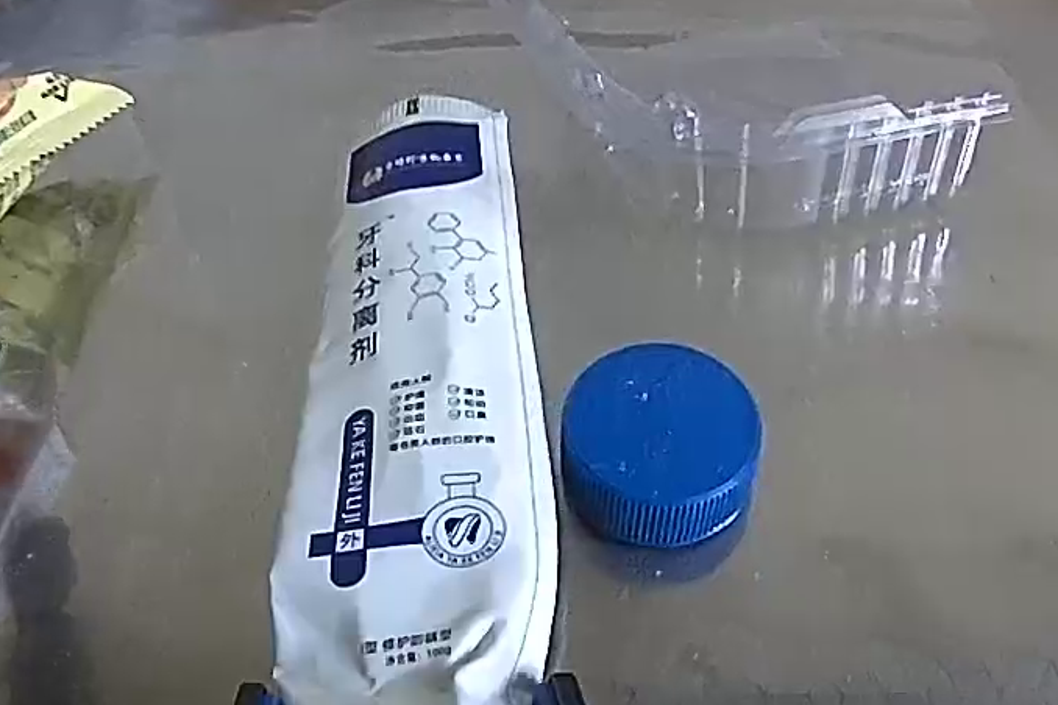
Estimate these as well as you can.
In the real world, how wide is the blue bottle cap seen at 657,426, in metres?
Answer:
0.031 metres
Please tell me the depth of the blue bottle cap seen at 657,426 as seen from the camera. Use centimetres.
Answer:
14.2 centimetres
